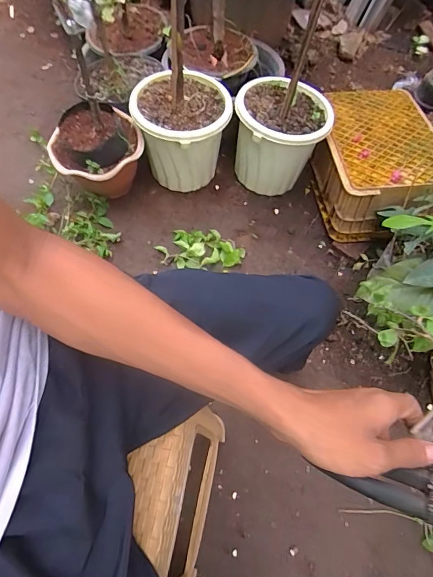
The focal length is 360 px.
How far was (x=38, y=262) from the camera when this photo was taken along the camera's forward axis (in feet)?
0.820

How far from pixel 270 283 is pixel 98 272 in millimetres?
249

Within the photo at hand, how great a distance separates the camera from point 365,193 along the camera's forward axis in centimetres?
91.3

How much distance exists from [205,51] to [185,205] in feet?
1.686

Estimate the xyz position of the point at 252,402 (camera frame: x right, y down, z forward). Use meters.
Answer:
(0.026, 0.082, 0.261)

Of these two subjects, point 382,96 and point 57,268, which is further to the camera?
point 382,96

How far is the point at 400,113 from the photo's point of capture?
43.04 inches

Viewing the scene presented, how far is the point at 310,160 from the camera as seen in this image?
119.2 cm

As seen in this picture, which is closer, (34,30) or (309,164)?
(309,164)

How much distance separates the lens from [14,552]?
0.251 metres

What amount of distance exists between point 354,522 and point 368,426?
0.659 m

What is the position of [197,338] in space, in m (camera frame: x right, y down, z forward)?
(-0.014, 0.037, 0.271)

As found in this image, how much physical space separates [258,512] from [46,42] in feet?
5.911

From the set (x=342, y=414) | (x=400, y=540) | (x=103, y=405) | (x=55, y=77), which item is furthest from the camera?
(x=55, y=77)

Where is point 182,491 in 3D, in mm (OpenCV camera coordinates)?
(-41, 244, 437)

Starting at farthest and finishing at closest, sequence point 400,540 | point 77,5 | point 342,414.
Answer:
point 77,5, point 400,540, point 342,414

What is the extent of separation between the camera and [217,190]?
45.10 inches

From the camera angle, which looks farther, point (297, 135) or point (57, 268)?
point (297, 135)

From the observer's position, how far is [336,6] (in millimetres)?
1668

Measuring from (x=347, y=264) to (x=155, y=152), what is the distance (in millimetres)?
625

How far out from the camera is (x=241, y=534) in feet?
2.432

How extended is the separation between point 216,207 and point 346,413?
0.930 m

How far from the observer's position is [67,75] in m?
1.381
